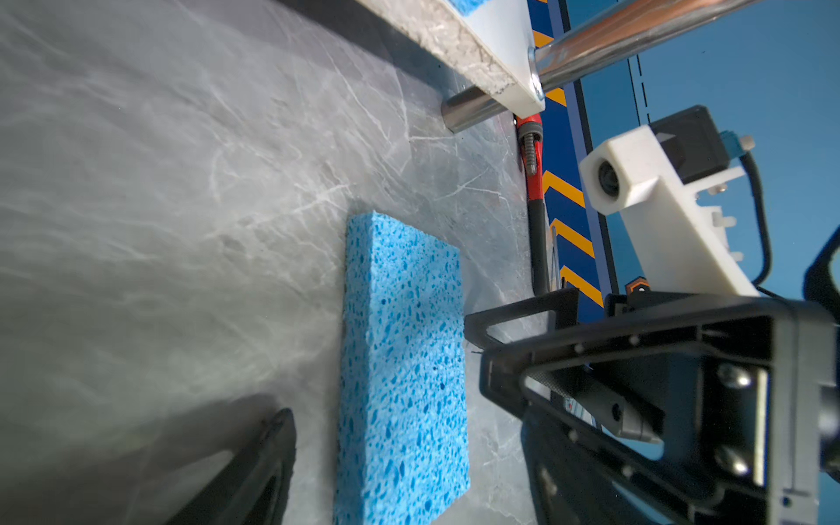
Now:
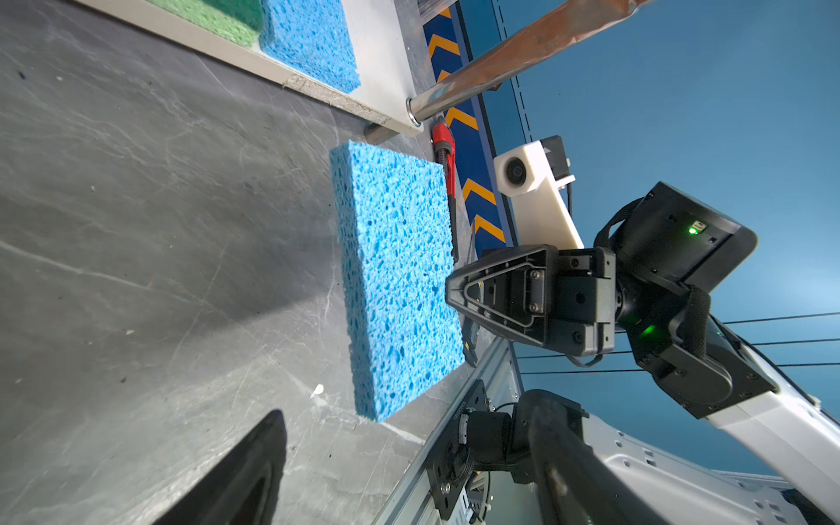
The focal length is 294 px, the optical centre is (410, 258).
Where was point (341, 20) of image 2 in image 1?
out of view
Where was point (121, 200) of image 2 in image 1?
out of view
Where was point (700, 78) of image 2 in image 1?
out of view
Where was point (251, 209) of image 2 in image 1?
[237, 300]
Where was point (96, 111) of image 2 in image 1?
out of view
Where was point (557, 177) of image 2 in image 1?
moved
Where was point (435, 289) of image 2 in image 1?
moved
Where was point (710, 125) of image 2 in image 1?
out of view
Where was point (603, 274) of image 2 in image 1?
moved
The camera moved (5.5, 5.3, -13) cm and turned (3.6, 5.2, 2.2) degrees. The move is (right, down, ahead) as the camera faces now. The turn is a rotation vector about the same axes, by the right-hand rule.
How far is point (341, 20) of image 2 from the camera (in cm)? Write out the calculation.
In image 1: out of view, so can't triangulate
Depth by eye: about 22.8 cm
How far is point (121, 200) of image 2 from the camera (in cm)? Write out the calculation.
In image 1: out of view, so can't triangulate
Depth by eye: about 15.4 cm
